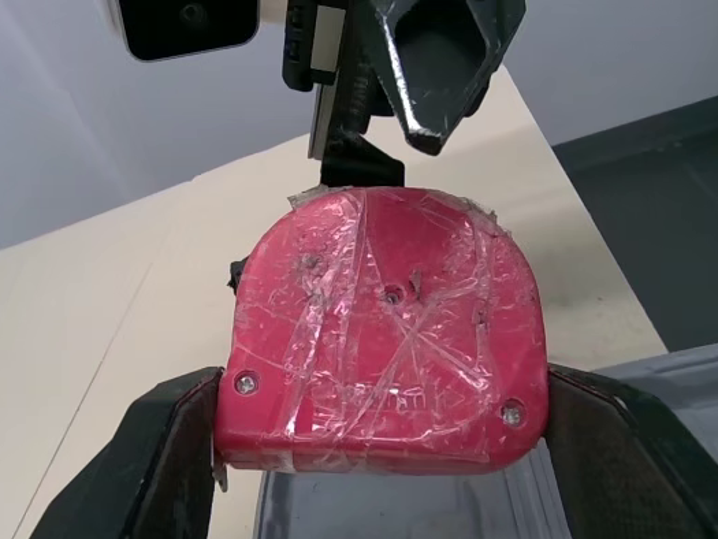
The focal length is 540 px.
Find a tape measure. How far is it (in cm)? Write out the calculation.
Pixel: (379, 342)
Edges: (233, 328), (543, 332)
Size in pixels = sqrt((543 - 233)**2 + (332 - 328)**2) = 310 px
Physical size ~ 5.6 cm
Distance = focal length * physical size / size in pixels = 540 * 5.6 / 310 = 9.8 cm
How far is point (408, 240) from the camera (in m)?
0.10
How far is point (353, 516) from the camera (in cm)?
24.7
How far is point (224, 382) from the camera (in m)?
0.09
